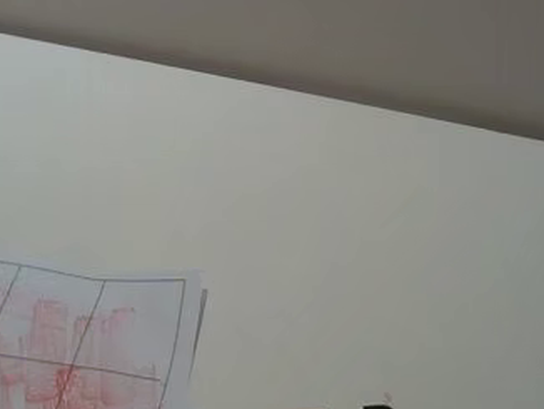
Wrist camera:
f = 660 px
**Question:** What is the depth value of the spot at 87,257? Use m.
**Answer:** Approximately 0.255 m

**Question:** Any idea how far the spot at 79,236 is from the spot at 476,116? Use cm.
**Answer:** Approximately 19.6 cm

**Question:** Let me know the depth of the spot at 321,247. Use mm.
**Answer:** Approximately 266 mm

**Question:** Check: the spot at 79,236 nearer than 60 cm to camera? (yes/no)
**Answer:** Yes

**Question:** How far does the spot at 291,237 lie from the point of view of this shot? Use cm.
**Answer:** Approximately 26.8 cm

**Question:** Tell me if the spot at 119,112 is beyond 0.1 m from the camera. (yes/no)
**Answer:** Yes

